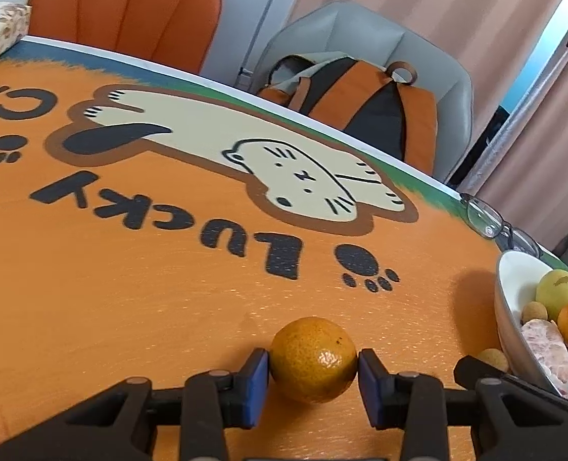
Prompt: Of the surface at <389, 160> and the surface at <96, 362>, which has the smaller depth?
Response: The surface at <96, 362>, I think.

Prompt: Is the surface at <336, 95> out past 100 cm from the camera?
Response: no

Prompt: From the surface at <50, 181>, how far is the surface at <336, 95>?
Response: About 54.8 cm.

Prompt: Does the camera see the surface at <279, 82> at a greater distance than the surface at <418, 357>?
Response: yes

